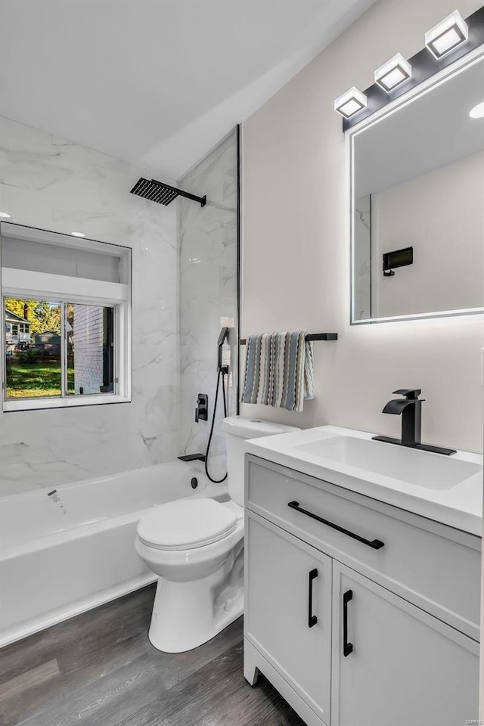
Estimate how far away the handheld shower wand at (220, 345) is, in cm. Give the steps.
Edges: (223, 327), (222, 371)
Physical size ≈ 28.7 cm
Apparent size = √((223 − 222)² + (371 − 327)²) = 44 px
Focal length ≈ 360 px
Distance from the camera = focal length × physical size / apparent size = 360 × 28.7 / 44 = 234.8 cm
